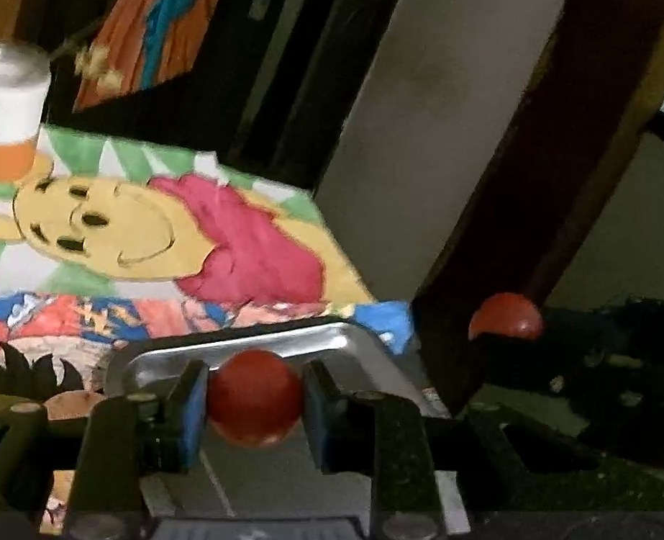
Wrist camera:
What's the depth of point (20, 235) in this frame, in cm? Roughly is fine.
35 centimeters.
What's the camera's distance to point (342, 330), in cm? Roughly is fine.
39 centimeters.
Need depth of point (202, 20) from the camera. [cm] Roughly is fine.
119 centimeters.
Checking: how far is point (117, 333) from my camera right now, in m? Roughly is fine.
0.32 meters.
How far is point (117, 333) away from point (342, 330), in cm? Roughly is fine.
16 centimeters.
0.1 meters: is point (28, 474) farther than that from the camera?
No.
